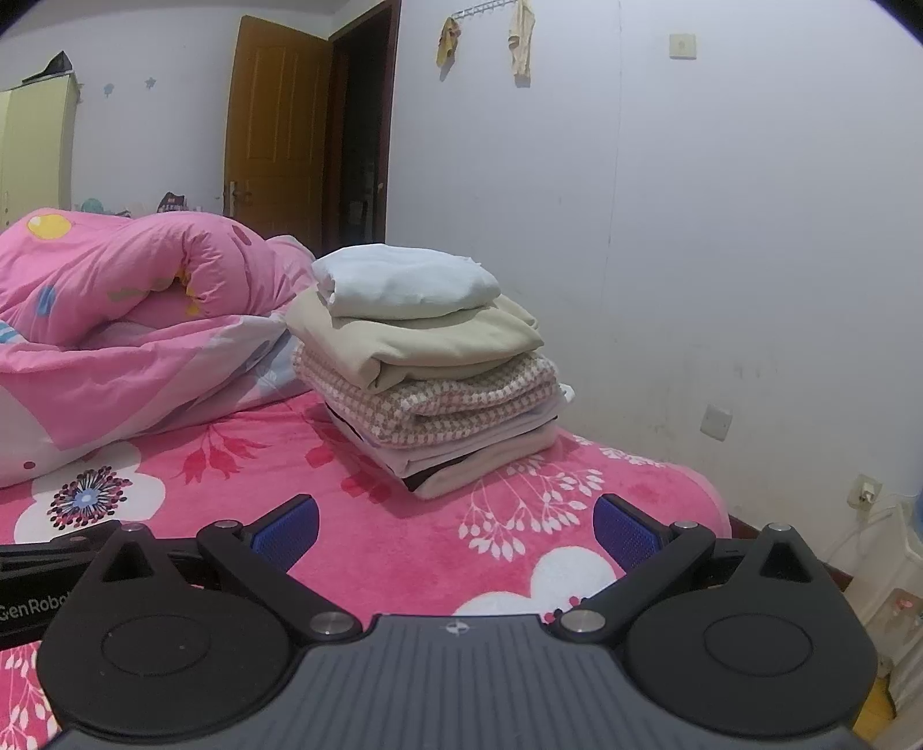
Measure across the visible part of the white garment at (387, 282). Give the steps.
True size: about 19.4 cm
Edges: (317, 282), (496, 282)
Size in the image = 496 - 317 = 179 px
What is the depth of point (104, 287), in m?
0.459
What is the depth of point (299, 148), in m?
2.055
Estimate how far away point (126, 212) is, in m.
1.642
